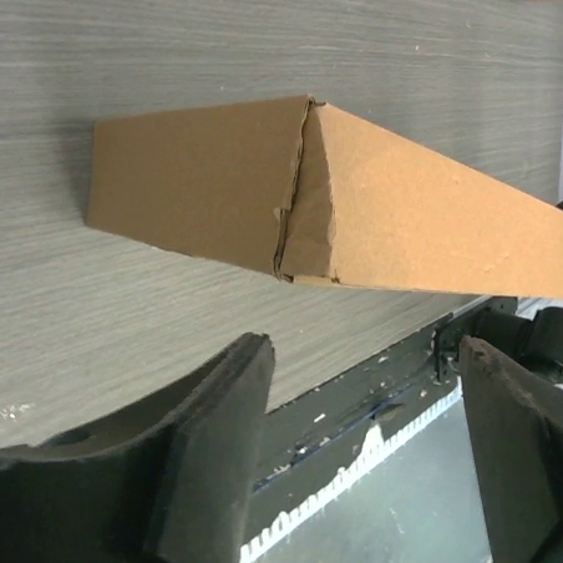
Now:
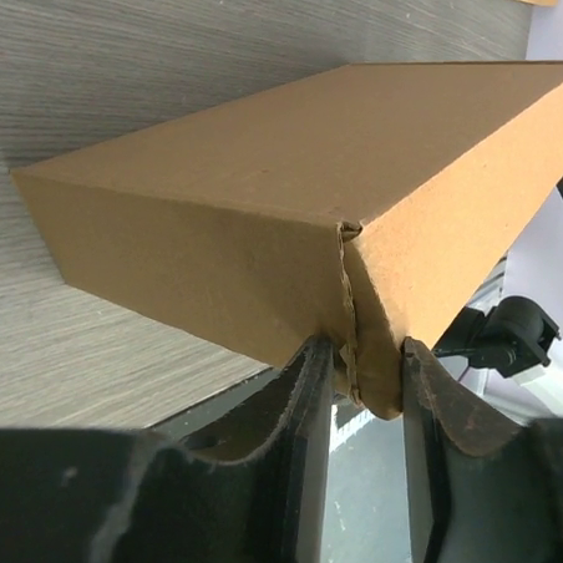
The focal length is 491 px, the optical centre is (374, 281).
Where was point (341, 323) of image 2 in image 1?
moved
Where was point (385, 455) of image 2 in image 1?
[441, 462]
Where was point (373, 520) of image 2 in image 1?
[434, 523]
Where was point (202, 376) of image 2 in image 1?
hidden
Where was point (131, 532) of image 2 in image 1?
on the gripper
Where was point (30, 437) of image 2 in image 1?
on the gripper
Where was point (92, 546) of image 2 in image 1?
on the gripper
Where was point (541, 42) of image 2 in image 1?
out of view
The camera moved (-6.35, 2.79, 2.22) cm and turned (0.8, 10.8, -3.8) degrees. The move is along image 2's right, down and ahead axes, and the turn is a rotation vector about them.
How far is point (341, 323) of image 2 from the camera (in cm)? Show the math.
Same point in image 1: it moved, so can't triangulate
Estimated depth ≈ 12.9 cm
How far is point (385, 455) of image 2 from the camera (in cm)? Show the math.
Same point in image 1: (441, 462)
Lens distortion: small
Corrected for the turn = (441, 462) rotated by (-0.8, -10.8, 3.8) degrees = (336, 470)
Parallax in x = 336 - 385 = -49 px
Pixels from centre = 336 - 374 = -38 px
Depth = (focal length * move right - pixels from centre * move ahead) / parallax = (491 * (-6.35) - (-38) * 2.22) / (-49) = (-3117.85 - (-84.36)) / (-49) = -3033.49 / (-49) = 61.9 cm
